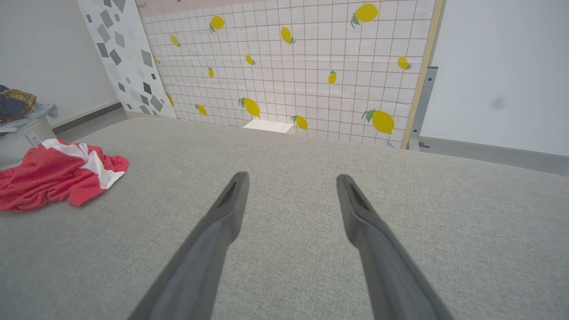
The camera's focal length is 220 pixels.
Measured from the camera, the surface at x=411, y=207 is 0.250 m away.
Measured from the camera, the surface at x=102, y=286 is 0.200 m away.
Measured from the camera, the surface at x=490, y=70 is 0.681 m away.
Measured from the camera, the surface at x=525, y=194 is 0.263 m away.
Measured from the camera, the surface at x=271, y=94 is 0.890 m away.
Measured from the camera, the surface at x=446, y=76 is 0.743 m away.
